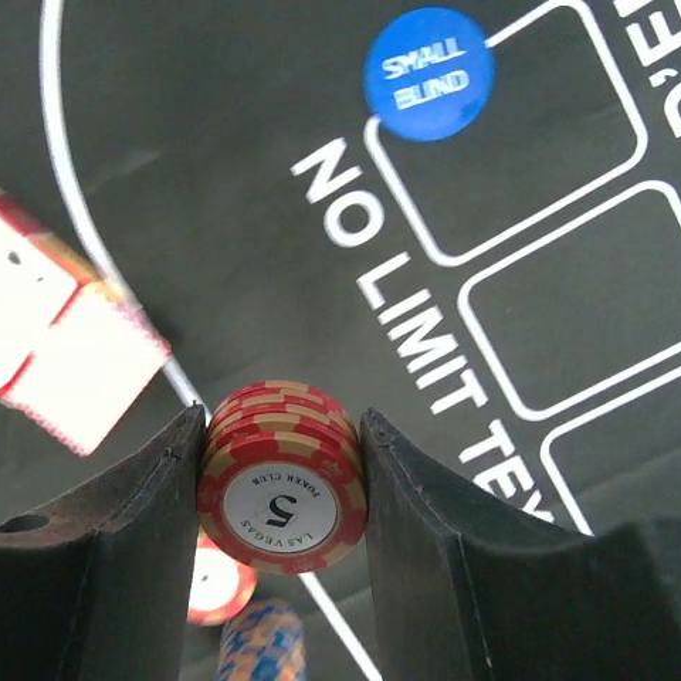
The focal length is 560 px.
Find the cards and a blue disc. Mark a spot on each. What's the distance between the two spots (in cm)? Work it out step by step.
Cards: at (4, 319), depth: about 23.6 cm
Blue disc: at (427, 74), depth: about 21.6 cm
Difference in the image plane: about 20.0 cm
Depth difference = 23.6 - 21.6 = 2.0 cm
Total distance = sqrt(difference in the image plane^2 + depth difference^2) = sqrt(20.0^2 + 2.0^2) = 20.1 cm
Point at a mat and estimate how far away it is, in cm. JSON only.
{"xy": [189, 142], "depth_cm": 23.3}
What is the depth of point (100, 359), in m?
0.240
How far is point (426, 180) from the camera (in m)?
0.228
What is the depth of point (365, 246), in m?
0.236
